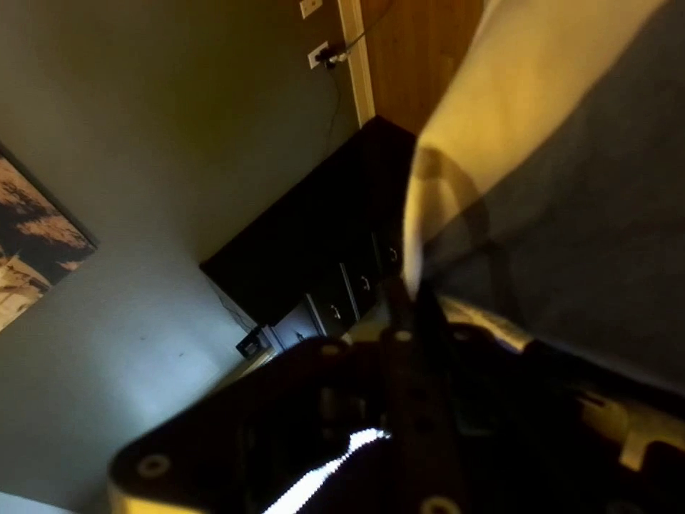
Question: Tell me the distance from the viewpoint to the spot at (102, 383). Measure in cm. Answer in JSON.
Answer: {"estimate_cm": 225.5}

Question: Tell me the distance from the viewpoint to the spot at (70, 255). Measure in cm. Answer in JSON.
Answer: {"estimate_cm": 180.4}

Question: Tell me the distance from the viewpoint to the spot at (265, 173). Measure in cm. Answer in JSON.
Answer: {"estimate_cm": 240.6}

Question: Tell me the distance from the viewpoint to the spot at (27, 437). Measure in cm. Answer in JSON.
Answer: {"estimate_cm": 208.2}

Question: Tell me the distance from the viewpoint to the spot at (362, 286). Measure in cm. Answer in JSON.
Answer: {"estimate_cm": 257.8}

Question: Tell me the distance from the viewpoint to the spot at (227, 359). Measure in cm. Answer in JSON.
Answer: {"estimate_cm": 291.8}

